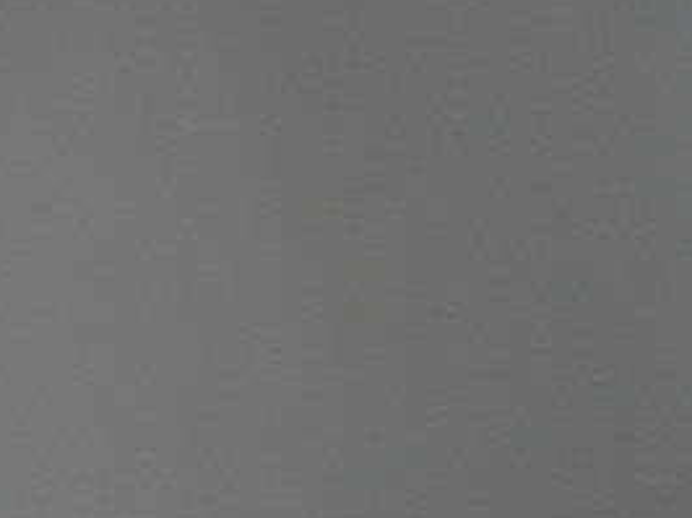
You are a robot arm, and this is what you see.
If I'm looking through this camera, how far away is point <438, 290> in centimeters? Tell me briefly.
It's 40.6 centimeters away.

If I'm looking through this camera, how far away is point <42, 308> in centimeters? Tell me briefly.
It's 39.4 centimeters away.

If I'm looking through this camera, how far away is point <279, 412> in centimeters? Tell me briefly.
It's 40.2 centimeters away.

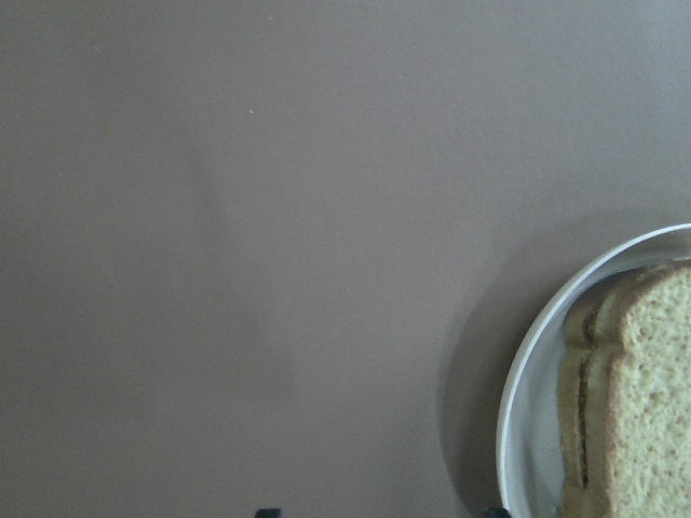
If I'm looking through this camera, how far away is point <360, 192> in centimeters? Tell me briefly.
It's 22.1 centimeters away.

If I'm looking through this camera, how far away is point <241, 218> in centimeters? Tell me briefly.
It's 21.2 centimeters away.

If I'm looking through this camera, how far away is point <342, 158> in centimeters? Tell me briefly.
It's 21.8 centimeters away.

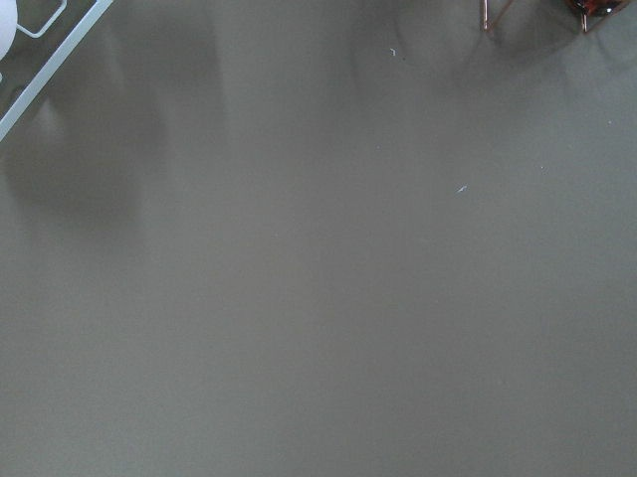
If I'm looking through this camera, how far away is point <435, 303> in centimeters? Tell me briefly.
It's 39.7 centimeters away.

If I'm looking through this camera, how far away is point <452, 318> in centimeters? Tell me briefly.
It's 39.6 centimeters away.

If I'm looking through this camera, how far away is point <197, 91> in centimeters? Tell me briefly.
It's 40.8 centimeters away.

